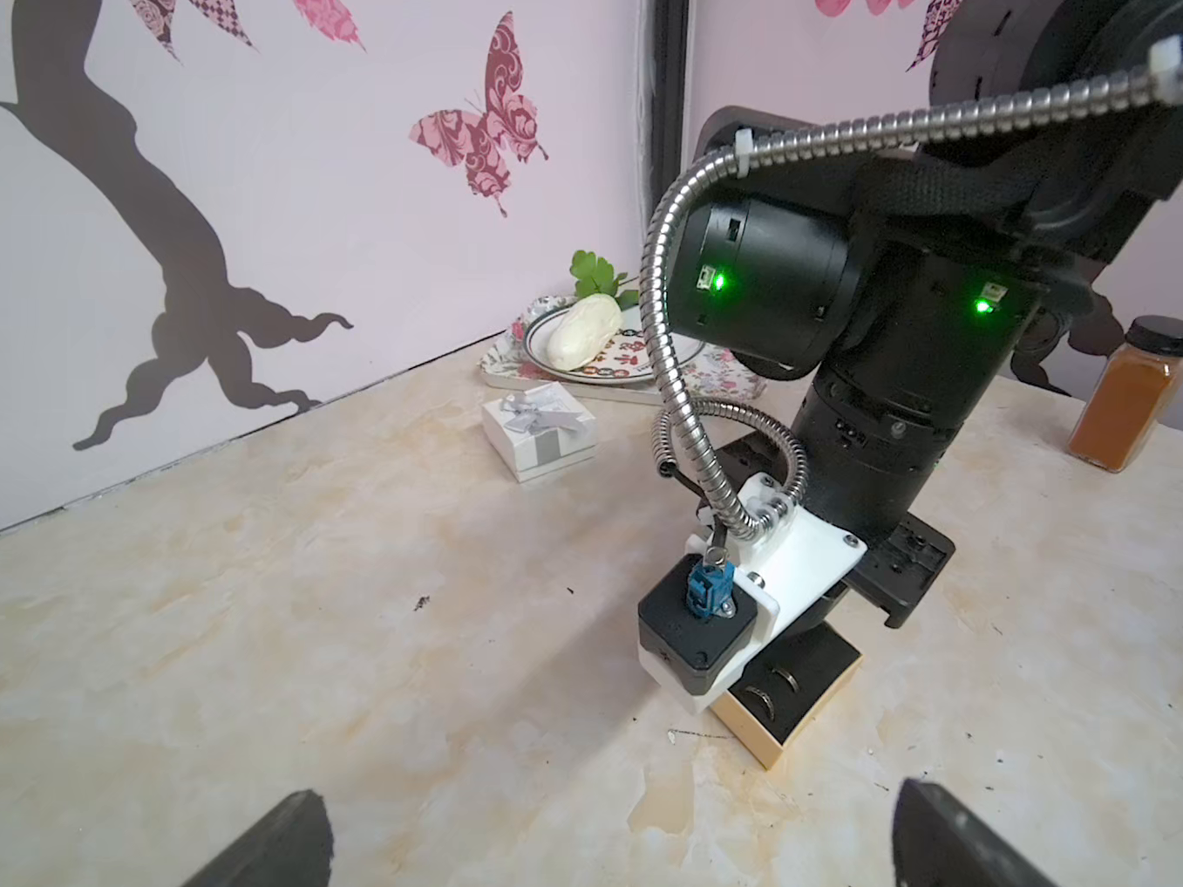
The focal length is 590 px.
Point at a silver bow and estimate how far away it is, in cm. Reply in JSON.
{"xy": [538, 419], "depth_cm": 47.7}
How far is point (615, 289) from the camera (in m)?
0.697
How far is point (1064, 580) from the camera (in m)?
0.387
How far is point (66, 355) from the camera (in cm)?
46.3
